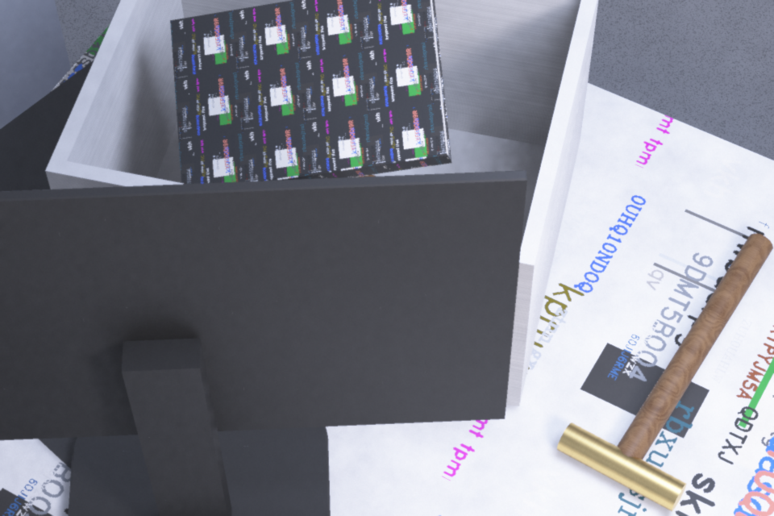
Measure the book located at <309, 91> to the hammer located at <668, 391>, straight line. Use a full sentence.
The estimated distance from the hammer located at <668, 391> to the book located at <309, 91> is 0.40 metres.

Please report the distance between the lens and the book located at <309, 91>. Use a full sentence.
The camera sees the book located at <309, 91> at a depth of 1.46 metres.

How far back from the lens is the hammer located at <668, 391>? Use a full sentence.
The distance from the camera to the hammer located at <668, 391> is 1.52 metres.

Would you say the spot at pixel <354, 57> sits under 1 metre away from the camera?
No.

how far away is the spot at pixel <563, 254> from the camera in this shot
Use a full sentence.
The spot at pixel <563, 254> lies at roughly 1.63 metres from the camera.

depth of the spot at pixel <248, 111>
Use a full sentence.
The photo places the spot at pixel <248, 111> at a depth of 1.47 metres.

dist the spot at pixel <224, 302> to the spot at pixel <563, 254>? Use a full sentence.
The vector from the spot at pixel <224, 302> to the spot at pixel <563, 254> has a length of 0.50 metres.

